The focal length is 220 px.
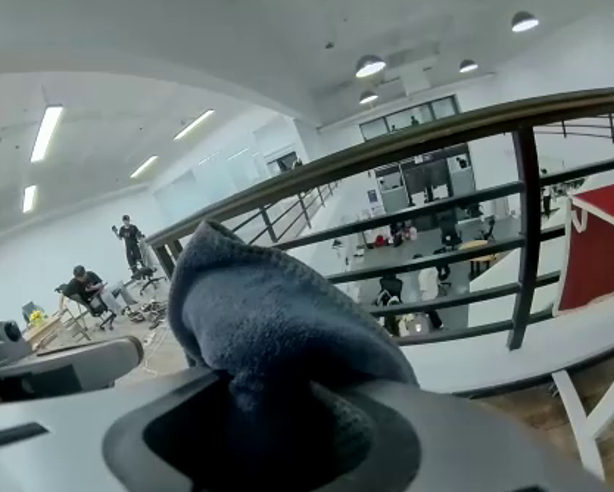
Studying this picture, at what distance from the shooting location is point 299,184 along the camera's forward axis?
76.1 centimetres

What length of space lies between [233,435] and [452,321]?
5618mm

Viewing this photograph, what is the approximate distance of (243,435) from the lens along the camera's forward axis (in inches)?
3.15

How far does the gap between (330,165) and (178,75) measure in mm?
1824

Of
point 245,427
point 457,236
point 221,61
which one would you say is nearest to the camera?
point 245,427

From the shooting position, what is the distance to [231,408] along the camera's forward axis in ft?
0.270

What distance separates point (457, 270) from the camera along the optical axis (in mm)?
5913

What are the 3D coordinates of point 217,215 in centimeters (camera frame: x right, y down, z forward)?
(-37.4, -13.1, 87.7)

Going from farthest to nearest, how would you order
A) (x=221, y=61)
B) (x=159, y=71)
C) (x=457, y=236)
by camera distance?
(x=457, y=236) → (x=221, y=61) → (x=159, y=71)

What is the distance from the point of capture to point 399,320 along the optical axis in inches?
159.71

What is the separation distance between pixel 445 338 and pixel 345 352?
3.534 feet

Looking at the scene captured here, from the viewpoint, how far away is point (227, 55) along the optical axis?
1.976m

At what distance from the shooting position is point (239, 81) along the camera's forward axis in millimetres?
2206

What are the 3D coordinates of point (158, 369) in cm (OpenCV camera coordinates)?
(-127.5, 111.0, 152.1)

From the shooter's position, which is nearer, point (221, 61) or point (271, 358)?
point (271, 358)

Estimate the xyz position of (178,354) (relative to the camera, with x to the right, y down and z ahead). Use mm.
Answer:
(-1144, 1012, 1687)

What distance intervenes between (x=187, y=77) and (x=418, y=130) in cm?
202.1

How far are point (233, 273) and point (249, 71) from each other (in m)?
3.409

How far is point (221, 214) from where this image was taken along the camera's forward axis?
873 millimetres

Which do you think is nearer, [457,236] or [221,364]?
[221,364]

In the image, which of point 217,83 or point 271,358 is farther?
point 217,83

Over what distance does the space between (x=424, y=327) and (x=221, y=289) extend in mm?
4505

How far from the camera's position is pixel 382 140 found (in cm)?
64.4
